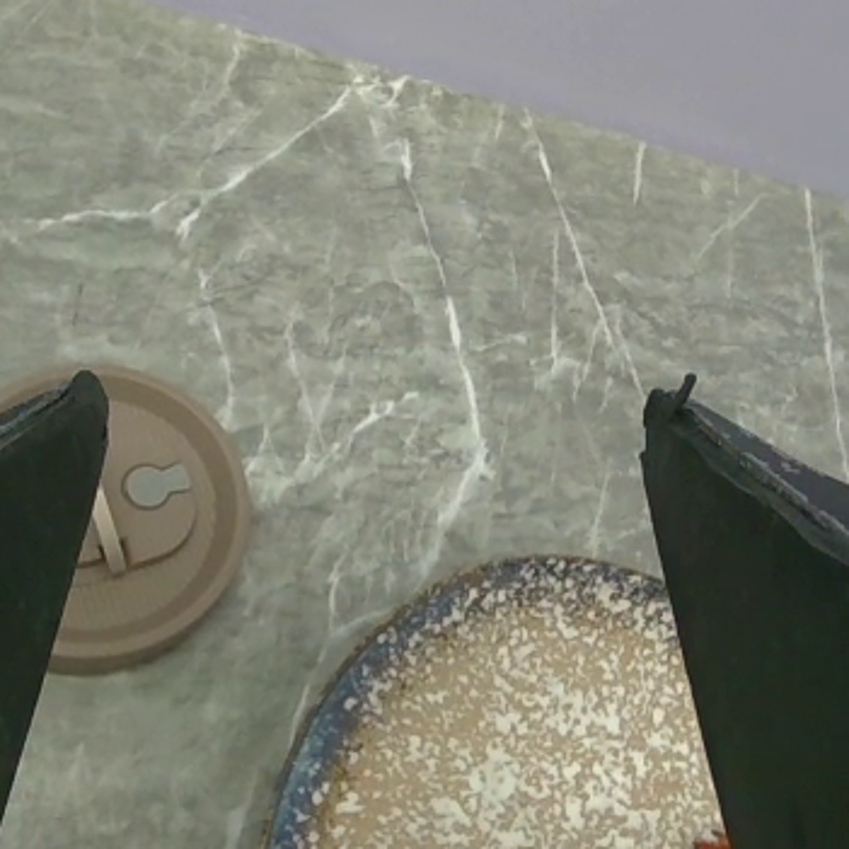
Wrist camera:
If x were measured rightward from the left edge, which of the brown lid and the image centre would have the higher x, the centre or the object? -> the centre
If the gripper must move toward the brown lid, should it shift left or right in this view? -> left
